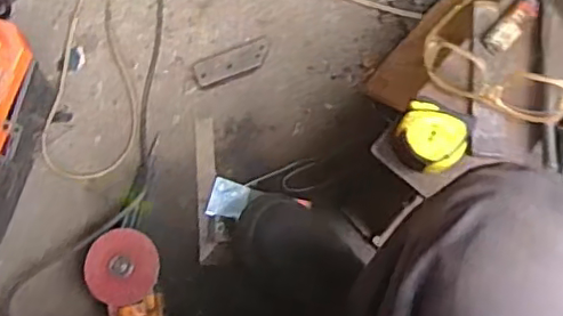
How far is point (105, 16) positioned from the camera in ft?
3.358

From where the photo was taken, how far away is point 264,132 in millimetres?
965

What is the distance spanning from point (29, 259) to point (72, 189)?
0.108 meters

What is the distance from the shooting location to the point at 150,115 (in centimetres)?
96.8

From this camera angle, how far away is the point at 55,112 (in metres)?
0.965

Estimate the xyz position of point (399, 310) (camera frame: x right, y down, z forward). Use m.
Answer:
(0.073, 0.095, 0.426)

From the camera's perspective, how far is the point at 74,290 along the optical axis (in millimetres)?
889

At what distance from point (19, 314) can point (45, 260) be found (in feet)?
0.244

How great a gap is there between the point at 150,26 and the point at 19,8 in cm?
21.2

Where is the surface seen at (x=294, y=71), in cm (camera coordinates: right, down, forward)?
(1.8, -13.1, 98.0)

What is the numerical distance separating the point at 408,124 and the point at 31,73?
48.7cm

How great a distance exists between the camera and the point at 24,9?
102.3 centimetres

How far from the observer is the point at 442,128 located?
2.110ft

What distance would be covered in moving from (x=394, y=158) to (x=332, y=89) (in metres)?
0.320

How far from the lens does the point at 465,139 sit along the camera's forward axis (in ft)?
2.131

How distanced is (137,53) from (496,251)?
0.750 meters

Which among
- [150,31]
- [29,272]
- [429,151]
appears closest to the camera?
[429,151]

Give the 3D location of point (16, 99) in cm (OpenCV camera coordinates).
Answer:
(-33.1, -7.3, 80.9)

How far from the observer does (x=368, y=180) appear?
93.0cm

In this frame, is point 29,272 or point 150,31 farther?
point 150,31

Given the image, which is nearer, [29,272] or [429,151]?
[429,151]

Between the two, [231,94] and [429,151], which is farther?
[231,94]

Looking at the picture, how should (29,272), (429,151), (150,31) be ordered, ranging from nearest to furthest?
(429,151) < (29,272) < (150,31)
